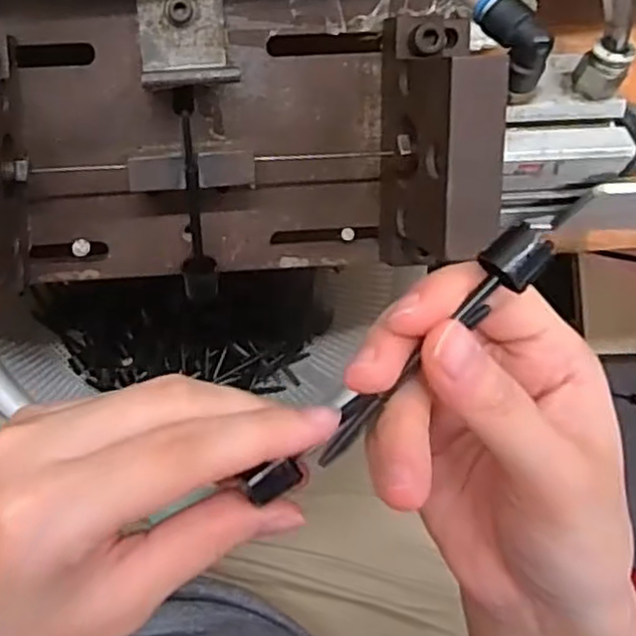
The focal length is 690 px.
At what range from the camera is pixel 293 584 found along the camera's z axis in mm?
464

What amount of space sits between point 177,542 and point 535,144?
178mm

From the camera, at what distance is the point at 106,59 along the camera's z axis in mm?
261

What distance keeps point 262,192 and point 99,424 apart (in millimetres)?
146

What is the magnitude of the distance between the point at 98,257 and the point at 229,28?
11.4 centimetres

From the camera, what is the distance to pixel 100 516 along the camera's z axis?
0.171m

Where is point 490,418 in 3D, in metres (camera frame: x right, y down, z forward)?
(0.044, 0.025, 0.204)

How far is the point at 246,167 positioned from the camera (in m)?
0.262

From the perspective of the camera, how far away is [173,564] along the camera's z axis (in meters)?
0.197

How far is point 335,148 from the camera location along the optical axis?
0.972 feet

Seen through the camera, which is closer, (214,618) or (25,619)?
(25,619)

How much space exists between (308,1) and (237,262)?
0.116 m

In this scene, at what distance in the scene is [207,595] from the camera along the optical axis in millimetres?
424

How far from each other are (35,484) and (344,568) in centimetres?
33.4

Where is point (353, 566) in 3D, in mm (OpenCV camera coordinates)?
(16, 152, 471)

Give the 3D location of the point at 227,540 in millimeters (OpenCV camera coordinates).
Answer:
(-28, 61, 204)

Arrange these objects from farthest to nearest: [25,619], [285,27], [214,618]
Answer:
[214,618], [285,27], [25,619]

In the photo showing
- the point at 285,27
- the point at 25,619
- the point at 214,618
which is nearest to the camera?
the point at 25,619

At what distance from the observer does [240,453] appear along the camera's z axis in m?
0.187

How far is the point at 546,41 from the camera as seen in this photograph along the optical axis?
0.761 ft

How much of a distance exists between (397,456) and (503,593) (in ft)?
0.270
